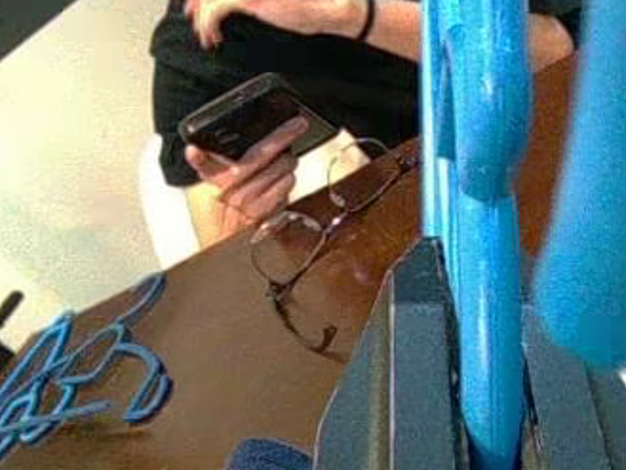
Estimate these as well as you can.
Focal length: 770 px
- Depth reading at the spot at pixel <189, 208>? (in cm) Tell me briefly.
- Approximately 95.1 centimeters.
- Depth reading at the spot at pixel <526, 446>? (in cm) Tell me briefly.
- Approximately 7.1 centimeters.
- Depth reading at the spot at pixel <99, 379>? (in cm) Tell me briefly.
- Approximately 68.5 centimeters.
- Depth reading at the spot at pixel <434, 299>? (in cm) Tell me briefly.
- Approximately 8.4 centimeters.
- Depth reading at the spot at pixel <322, 233>? (in cm) Tell me briefly.
- Approximately 56.1 centimeters.
- Depth reading at the spot at pixel <345, 391>? (in cm) Tell me briefly.
- Approximately 7.8 centimeters.
- For this image, determine the depth of the spot at pixel <172, 103>. (in cm) Answer in a sentence.
- The camera is 87.8 centimeters from the spot at pixel <172, 103>.
- I'd like to know the distance between the spot at pixel <434, 299> and the spot at pixel <172, 103>. (in cm) Tell me briefly.
- About 82.8 centimeters, straight-line.
